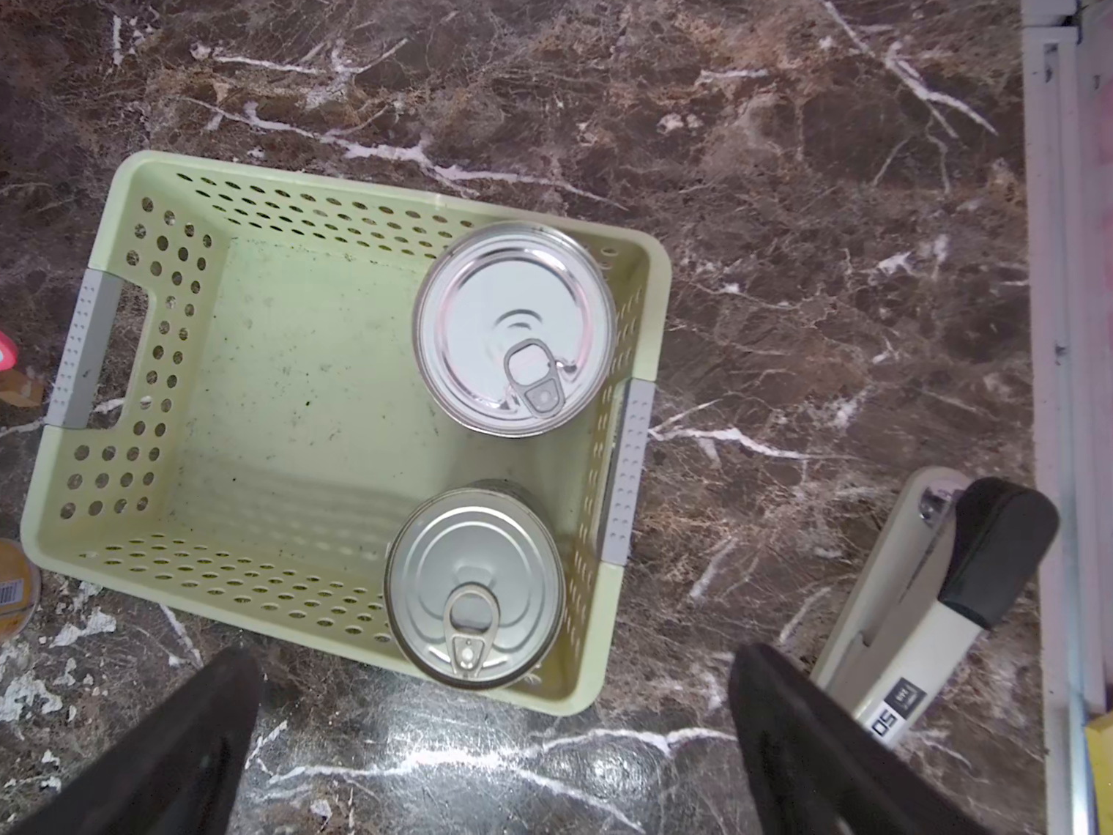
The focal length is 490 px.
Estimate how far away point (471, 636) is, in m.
0.199
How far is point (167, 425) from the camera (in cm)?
32.0
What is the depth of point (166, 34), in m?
0.373
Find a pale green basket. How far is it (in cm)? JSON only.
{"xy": [236, 503], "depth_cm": 32.5}
